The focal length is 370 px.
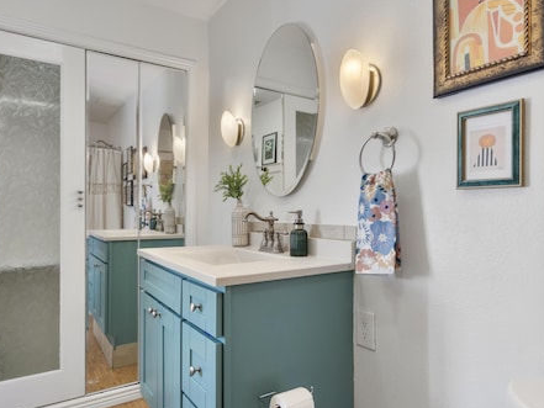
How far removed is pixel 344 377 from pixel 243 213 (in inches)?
39.2

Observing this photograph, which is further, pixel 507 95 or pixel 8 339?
pixel 8 339

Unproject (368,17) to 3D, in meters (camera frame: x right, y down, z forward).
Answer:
(0.38, -0.74, 1.44)

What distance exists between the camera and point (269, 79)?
199 centimetres

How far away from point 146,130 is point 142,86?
0.96 feet

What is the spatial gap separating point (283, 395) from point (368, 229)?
615 millimetres

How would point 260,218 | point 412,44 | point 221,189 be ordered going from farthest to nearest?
point 221,189, point 260,218, point 412,44

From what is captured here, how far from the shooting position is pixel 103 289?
2.35 meters

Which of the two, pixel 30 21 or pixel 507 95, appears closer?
pixel 507 95

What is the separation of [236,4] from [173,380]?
2.17 m

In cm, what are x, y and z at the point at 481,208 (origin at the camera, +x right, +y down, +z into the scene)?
(63, 1, 108)

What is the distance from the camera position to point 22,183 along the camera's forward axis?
83.3 inches

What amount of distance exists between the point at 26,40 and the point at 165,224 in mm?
1342

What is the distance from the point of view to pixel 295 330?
1321mm

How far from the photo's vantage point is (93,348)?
2331 millimetres

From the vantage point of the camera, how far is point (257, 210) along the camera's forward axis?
215 centimetres

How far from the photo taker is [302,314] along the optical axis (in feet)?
4.42

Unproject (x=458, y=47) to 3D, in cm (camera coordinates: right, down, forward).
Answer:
(58, -49, 113)

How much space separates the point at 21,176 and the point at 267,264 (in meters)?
1.60

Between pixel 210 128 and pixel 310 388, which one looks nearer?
pixel 310 388

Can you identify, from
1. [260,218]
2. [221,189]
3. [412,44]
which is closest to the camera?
[412,44]

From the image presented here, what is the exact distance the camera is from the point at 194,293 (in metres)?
1.34

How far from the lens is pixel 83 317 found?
2268mm
